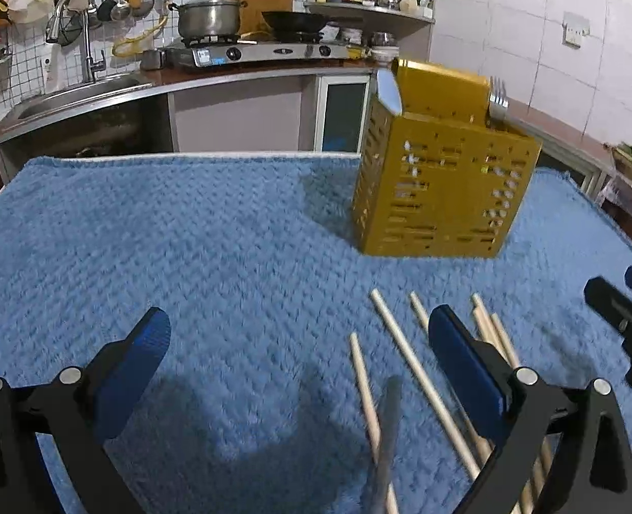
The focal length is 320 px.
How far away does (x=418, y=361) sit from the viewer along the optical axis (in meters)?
0.204

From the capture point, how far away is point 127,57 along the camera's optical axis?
3.207 ft

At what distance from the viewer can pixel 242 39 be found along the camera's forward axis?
1201 mm

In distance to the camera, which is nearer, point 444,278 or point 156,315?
point 156,315

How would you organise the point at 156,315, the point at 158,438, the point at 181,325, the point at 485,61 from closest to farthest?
the point at 156,315
the point at 158,438
the point at 181,325
the point at 485,61

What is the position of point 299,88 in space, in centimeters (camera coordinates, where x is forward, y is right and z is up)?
(113.8, -5.9, 66.9)

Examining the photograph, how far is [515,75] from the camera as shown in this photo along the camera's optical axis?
1.181 meters

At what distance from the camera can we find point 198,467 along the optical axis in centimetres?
13.6

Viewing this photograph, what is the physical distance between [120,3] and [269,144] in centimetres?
89.5

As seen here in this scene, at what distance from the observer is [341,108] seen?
126.7 cm

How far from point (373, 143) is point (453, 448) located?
0.240m

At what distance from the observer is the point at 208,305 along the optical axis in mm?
221

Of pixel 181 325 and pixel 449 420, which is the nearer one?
pixel 449 420

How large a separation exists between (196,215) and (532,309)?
342 millimetres

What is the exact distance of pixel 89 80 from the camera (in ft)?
2.831

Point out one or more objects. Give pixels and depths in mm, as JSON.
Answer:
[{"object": "grey blurred rod", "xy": [382, 459], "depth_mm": 149}, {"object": "spoon bowl", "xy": [388, 93], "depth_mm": 240}, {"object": "blue knitted cloth", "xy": [144, 244], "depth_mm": 258}]

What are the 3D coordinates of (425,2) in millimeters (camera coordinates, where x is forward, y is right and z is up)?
(1251, 641, 1373)

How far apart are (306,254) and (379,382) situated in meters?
0.128
